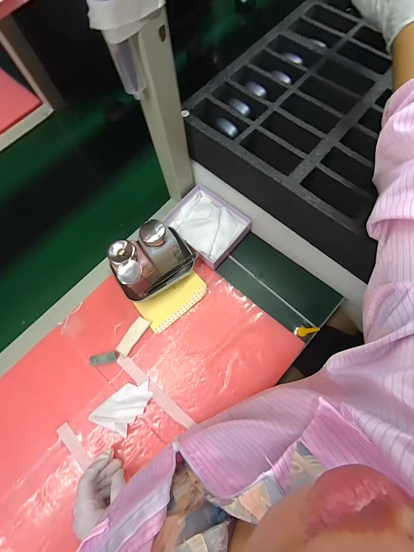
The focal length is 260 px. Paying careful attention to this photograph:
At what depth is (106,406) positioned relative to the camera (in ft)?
1.37

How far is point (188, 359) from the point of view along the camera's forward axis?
0.44 meters

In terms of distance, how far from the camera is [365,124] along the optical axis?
389mm

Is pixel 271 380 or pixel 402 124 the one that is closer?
pixel 402 124

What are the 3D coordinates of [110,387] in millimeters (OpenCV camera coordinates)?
(-161, 186, 431)

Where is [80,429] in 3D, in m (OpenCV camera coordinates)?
(-0.203, 0.245, 0.412)

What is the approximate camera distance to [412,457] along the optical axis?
0.14m

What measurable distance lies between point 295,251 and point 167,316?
0.863 feet

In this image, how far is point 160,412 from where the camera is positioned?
417 mm

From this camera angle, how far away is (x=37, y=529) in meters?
0.38

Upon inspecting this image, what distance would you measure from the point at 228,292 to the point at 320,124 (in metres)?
0.30

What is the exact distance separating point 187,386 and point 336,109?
49.8cm

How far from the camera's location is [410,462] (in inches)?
5.39

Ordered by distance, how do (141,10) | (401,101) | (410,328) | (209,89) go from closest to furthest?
(410,328)
(141,10)
(401,101)
(209,89)

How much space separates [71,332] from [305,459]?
437 mm

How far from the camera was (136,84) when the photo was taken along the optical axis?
302 millimetres

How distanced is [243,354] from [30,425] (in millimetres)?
370

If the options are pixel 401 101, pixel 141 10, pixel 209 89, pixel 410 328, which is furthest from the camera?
pixel 209 89

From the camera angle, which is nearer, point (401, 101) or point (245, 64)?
point (401, 101)

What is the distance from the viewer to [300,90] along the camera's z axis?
1.366 ft

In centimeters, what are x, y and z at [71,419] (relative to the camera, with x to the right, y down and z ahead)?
(-22.2, 23.5, 42.2)

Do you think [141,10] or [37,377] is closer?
[141,10]

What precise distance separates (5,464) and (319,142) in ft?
2.27
